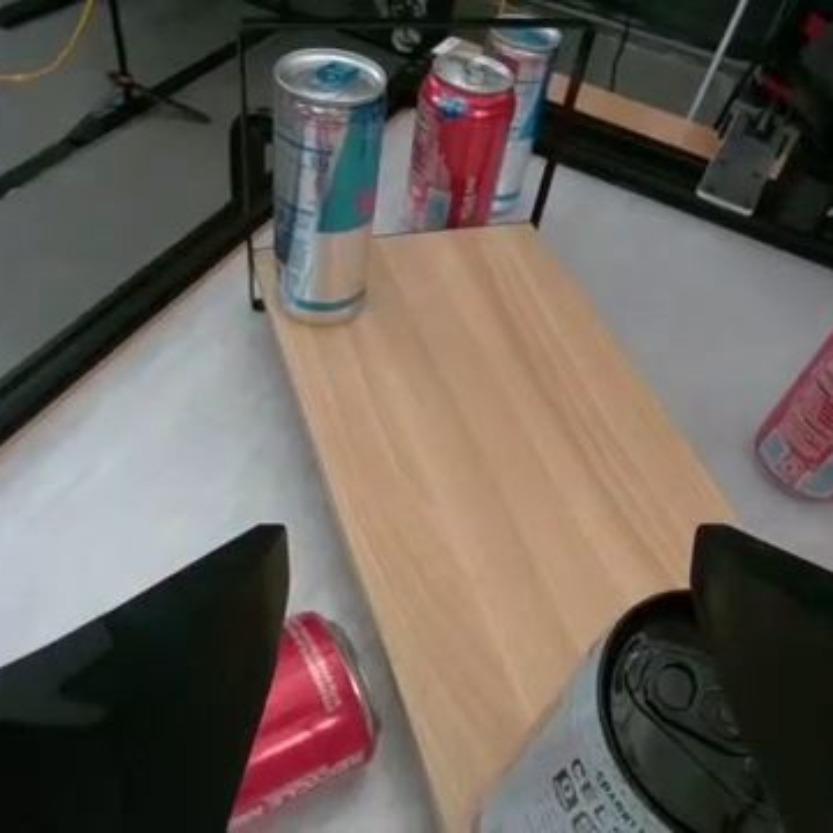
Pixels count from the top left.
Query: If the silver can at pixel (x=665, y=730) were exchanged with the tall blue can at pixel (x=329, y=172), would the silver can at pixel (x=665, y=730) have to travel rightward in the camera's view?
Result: No.
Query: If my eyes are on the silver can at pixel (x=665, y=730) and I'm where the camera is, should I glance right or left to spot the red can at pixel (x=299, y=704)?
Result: Left.
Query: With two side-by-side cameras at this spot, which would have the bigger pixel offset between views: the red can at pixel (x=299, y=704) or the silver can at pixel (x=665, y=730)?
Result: The silver can.
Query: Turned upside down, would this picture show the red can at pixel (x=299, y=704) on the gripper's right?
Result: Yes.
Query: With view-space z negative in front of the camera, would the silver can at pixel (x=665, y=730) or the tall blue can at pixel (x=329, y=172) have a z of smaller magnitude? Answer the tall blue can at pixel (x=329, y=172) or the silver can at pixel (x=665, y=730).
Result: The silver can.
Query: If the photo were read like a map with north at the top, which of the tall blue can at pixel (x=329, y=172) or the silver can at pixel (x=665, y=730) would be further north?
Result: The tall blue can.
